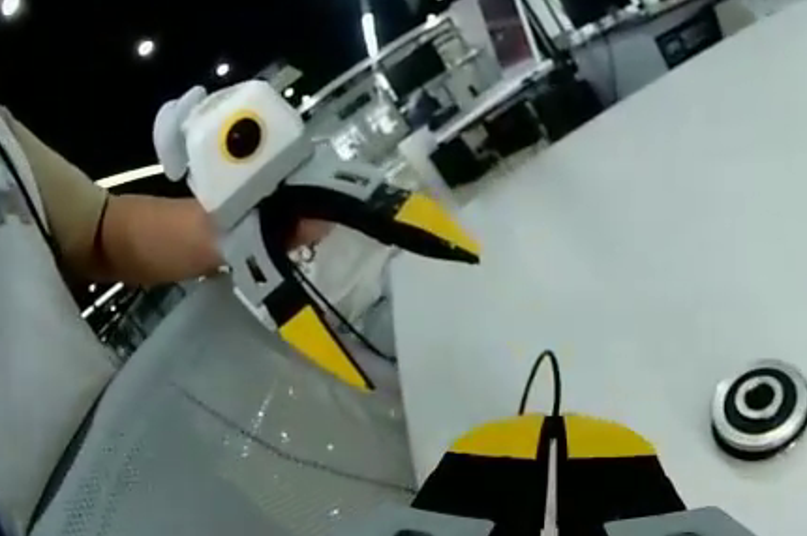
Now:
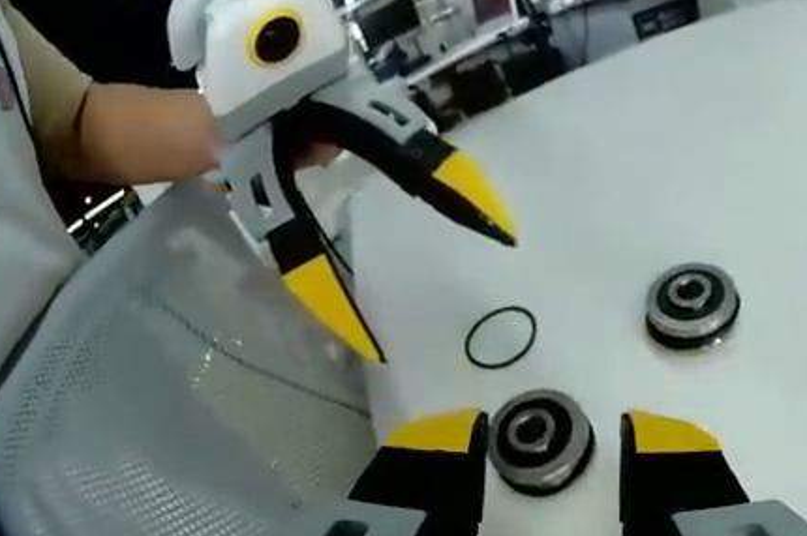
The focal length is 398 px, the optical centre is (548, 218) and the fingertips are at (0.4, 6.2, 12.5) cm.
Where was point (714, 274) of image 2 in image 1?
[782, 372]
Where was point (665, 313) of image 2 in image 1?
[734, 427]
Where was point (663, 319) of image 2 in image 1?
[733, 434]
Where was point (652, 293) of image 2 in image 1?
[715, 400]
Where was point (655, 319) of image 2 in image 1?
[724, 433]
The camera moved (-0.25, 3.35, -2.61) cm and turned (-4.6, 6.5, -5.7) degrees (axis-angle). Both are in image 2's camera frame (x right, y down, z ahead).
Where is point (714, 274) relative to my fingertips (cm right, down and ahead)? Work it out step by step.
Match in image 1: (782, 372)
Lens distortion: too large to triangulate
Depth ≈ 17.1 cm
Right of the camera ≈ 7.6 cm
Down from the camera ≈ 2.6 cm
From the fingertips = (right, down, depth) - fingertips = (7.6, 2.6, 17.1) - (0.4, 6.2, 12.5) = (7.2, -3.6, 4.6) cm
If I closed now, would that point be between the fingertips? no
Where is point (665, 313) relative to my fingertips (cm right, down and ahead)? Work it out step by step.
Match in image 1: (734, 427)
Lens distortion: too large to triangulate
Depth ≈ 16.5 cm
Right of the camera ≈ 5.1 cm
Down from the camera ≈ 4.2 cm
From the fingertips = (right, down, depth) - fingertips = (5.1, 4.2, 16.5) - (0.4, 6.2, 12.5) = (4.7, -2.0, 4.0) cm
If I closed now, would that point be between the fingertips? no
